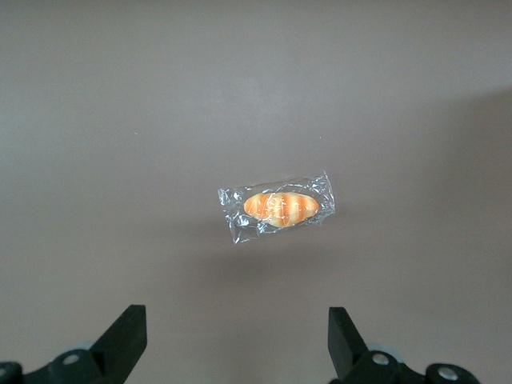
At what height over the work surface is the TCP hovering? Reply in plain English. The tool tip's height over the work surface is 16.5 inches.
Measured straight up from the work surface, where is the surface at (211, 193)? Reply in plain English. The surface at (211, 193) is 0.0 inches above the work surface.
